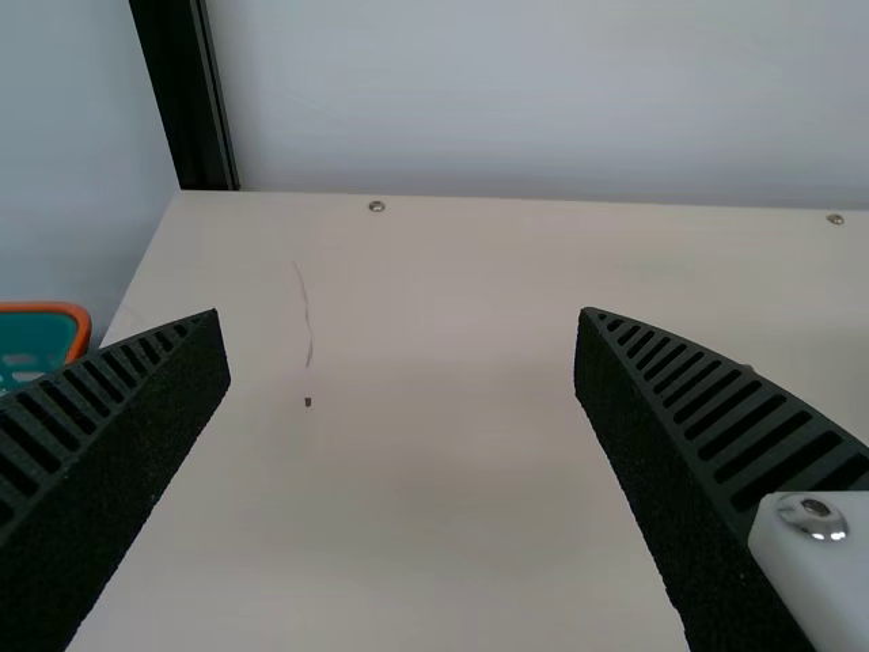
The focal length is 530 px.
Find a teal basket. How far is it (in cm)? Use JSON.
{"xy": [37, 340], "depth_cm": 40.4}
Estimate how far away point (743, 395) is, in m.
0.09
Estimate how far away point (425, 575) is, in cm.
24.5
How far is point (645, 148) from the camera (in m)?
0.51
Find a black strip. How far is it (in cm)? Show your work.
Pixel: (173, 27)
Opposite edges: (157, 100), (220, 87)
Apparent size = √((220 - 157)² + (100 - 87)²) = 64 px
True size ≈ 4.7 cm
Depth = focal length × true size / apparent size = 530 × 4.7 / 64 = 38.9 cm
